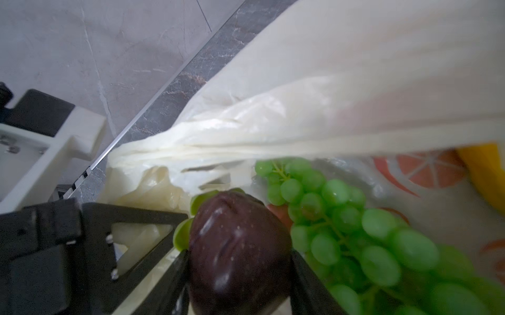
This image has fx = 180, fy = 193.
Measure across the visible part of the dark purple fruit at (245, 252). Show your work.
True size ≈ 4.7 cm
Opposite edges: (188, 252), (290, 252)
Apparent size = 290 - 188 = 102 px
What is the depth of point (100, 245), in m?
0.111
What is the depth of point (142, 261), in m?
0.129
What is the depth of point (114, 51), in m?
0.302
